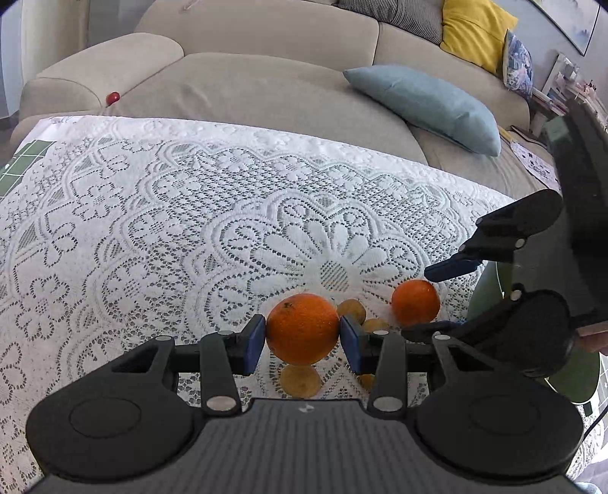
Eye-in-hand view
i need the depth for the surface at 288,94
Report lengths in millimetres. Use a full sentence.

In this image, the depth of the surface at 288,94 is roughly 550 mm.

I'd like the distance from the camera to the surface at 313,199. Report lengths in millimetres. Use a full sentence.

From the lens, the surface at 313,199 is about 331 mm away.

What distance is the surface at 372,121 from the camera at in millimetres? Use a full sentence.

Looking through the camera, the surface at 372,121 is about 568 mm away.

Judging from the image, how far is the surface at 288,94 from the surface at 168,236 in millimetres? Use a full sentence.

The actual distance between the surface at 288,94 and the surface at 168,236 is close to 458 mm.

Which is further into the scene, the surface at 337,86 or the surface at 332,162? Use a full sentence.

Of the surface at 337,86 and the surface at 332,162, the one sitting further away is the surface at 337,86.

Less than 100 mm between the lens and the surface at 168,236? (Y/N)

N

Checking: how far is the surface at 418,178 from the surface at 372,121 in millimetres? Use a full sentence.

The distance of the surface at 418,178 from the surface at 372,121 is about 214 mm.

